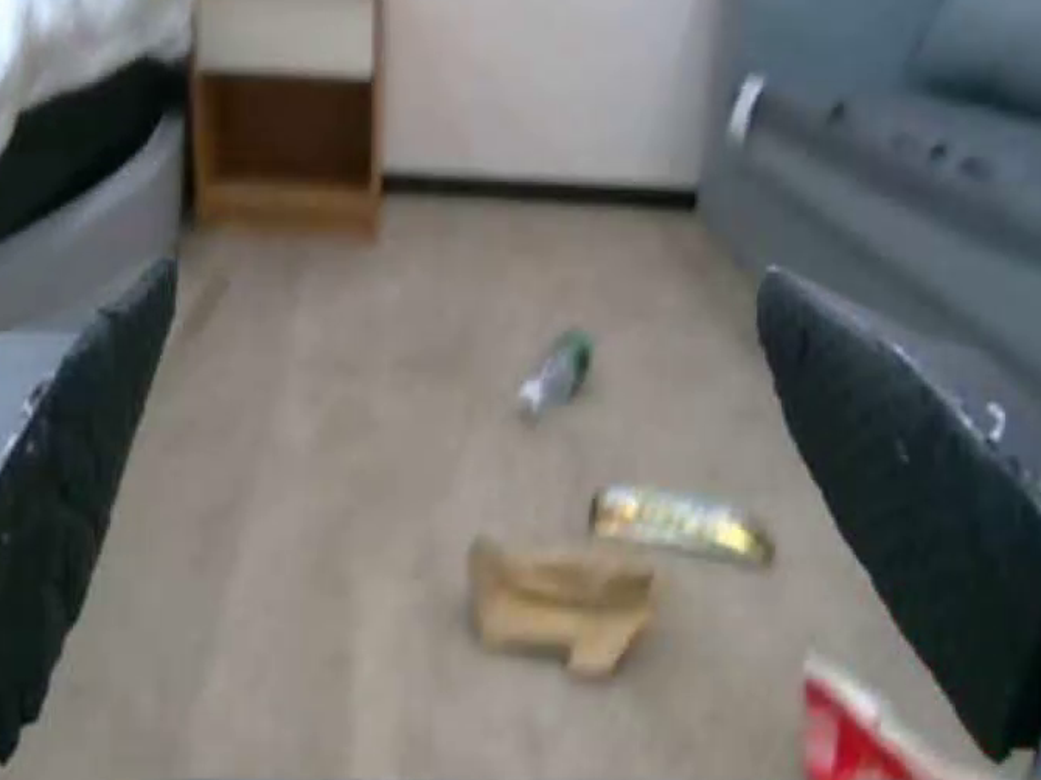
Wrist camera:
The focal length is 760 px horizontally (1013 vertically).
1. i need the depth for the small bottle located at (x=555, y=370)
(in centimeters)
approx. 114.6 cm
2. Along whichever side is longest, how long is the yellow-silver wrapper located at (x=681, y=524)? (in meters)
approx. 0.210 m
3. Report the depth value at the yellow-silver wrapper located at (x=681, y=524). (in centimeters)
approx. 91.5 cm
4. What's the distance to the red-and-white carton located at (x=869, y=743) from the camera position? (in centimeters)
approx. 60.3 cm
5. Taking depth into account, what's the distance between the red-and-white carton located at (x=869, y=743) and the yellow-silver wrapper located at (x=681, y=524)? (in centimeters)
approx. 32.0 cm
